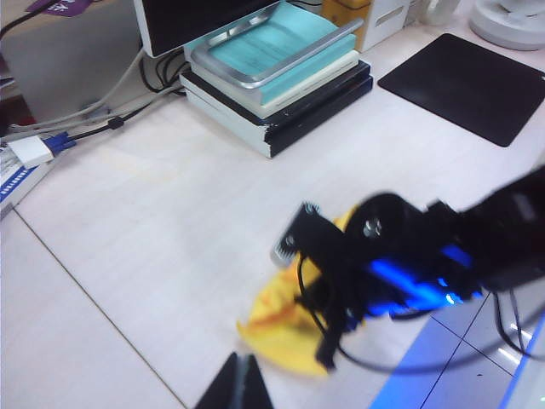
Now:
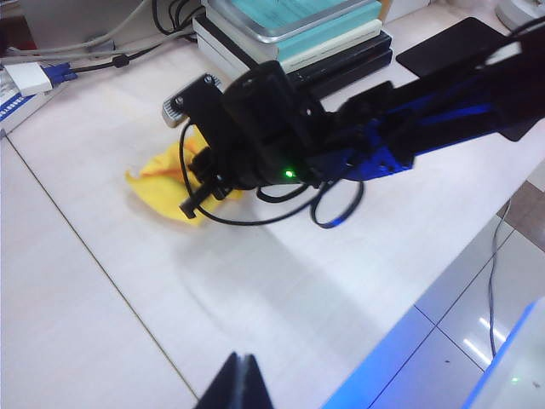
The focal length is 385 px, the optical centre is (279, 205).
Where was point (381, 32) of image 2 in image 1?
[360, 62]
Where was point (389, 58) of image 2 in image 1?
[370, 84]
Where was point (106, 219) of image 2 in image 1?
[115, 276]
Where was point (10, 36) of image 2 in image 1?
[10, 113]
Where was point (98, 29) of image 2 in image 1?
[92, 96]
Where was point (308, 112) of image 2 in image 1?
moved
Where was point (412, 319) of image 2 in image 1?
[435, 333]
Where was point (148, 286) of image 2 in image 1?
[161, 339]
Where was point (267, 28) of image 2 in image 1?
[249, 75]
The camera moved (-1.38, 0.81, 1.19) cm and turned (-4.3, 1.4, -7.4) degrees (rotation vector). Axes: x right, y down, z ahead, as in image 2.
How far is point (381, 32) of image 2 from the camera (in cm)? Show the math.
Match in image 1: (360, 62)
Lens distortion: small
Without the rotation = (360, 62) rotated by (4.3, -1.4, 7.4) degrees = (373, 41)
Disparity in y = 41 - 32 = 9 px, too small to triangulate
Depth ~ 70.4 cm
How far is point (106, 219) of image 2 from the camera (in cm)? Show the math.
Match in image 1: (115, 276)
Lens distortion: small
Without the rotation = (115, 276) rotated by (4.3, -1.4, 7.4) degrees = (99, 225)
Disparity in x = 99 - 106 = -7 px, too small to triangulate
Depth ~ 45.9 cm
